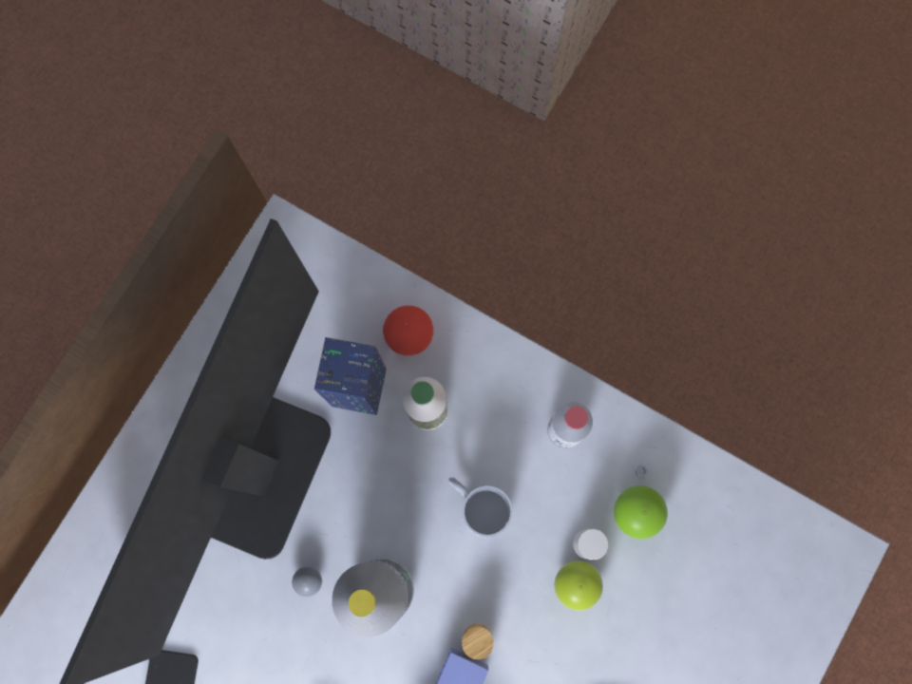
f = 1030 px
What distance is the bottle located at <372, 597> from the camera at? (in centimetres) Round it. 117 centimeters
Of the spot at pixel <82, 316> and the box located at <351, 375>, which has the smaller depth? The box located at <351, 375>
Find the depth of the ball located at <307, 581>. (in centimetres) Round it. 144 centimeters
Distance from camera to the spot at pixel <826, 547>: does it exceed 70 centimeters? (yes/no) Yes
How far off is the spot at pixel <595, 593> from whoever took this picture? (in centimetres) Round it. 142 centimeters
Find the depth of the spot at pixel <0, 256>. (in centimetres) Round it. 231 centimeters
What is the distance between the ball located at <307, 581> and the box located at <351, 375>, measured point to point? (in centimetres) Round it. 31 centimeters
